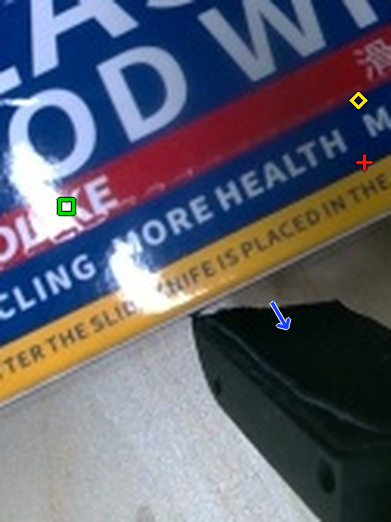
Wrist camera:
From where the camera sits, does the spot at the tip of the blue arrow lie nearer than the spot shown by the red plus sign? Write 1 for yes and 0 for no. 0
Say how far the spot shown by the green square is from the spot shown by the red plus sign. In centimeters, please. 2.8 cm
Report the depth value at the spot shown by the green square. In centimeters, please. 6.2 cm
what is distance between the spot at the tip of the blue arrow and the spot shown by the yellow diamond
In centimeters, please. 3.4 cm
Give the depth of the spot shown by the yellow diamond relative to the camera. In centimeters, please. 6.6 cm
